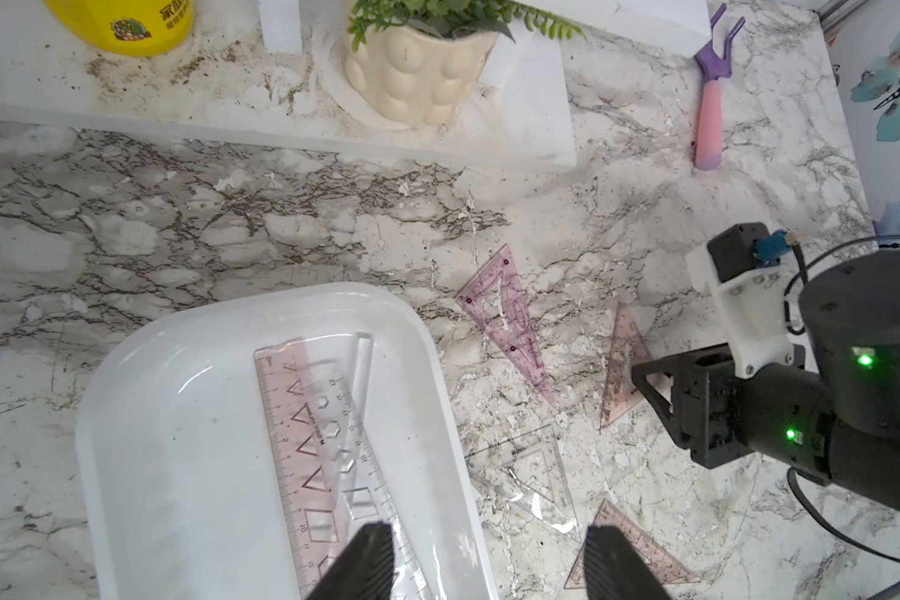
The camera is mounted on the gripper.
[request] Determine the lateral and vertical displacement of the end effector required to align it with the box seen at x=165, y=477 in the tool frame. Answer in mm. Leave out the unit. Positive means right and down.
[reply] -182, 94
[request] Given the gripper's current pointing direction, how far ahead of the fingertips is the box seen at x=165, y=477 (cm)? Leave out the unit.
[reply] 10.4
